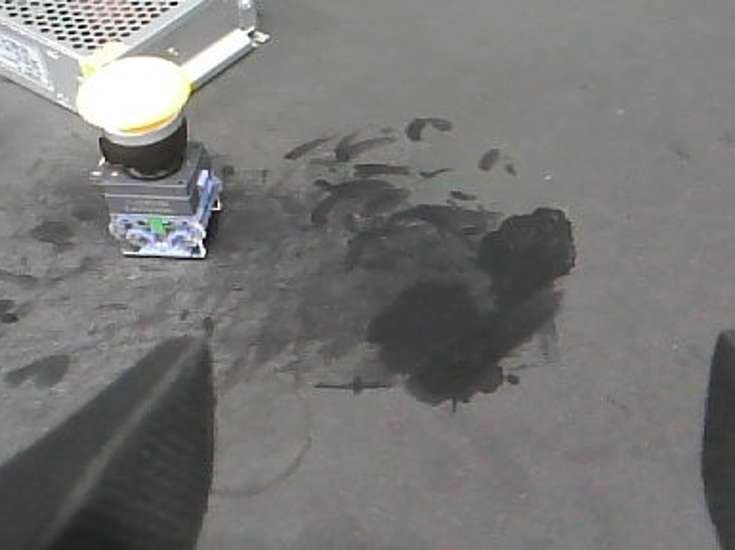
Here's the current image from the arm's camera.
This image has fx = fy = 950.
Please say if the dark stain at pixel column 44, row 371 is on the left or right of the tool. left
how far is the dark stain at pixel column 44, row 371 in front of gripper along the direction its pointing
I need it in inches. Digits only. 7.5
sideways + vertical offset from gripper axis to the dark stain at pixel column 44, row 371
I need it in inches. left 5.7 and down 4.7
